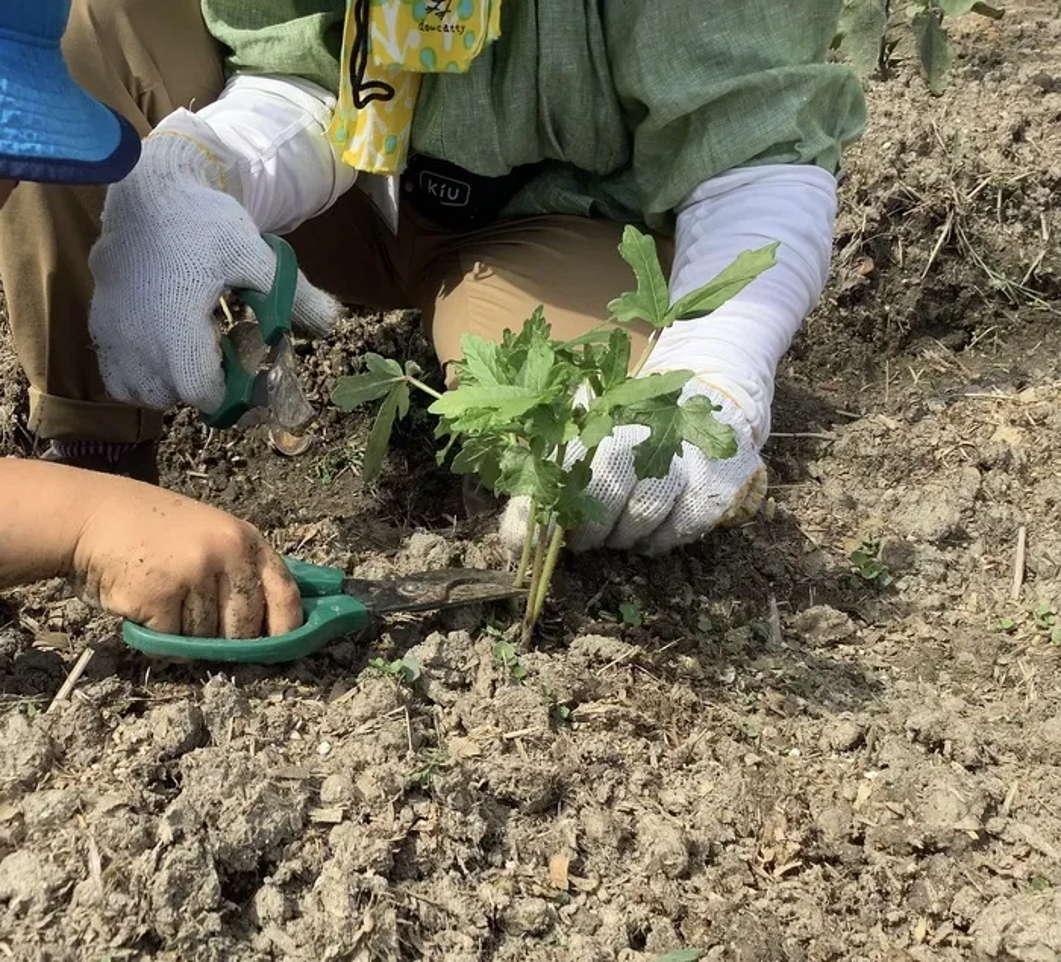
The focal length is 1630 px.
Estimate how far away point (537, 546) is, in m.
0.824
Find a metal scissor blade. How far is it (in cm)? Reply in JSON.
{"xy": [432, 590], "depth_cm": 81.9}
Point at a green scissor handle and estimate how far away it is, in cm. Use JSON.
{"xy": [276, 649], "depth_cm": 76.7}
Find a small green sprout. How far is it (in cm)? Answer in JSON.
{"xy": [557, 411], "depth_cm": 73.8}
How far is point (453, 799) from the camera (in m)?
0.736
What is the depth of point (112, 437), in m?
1.019
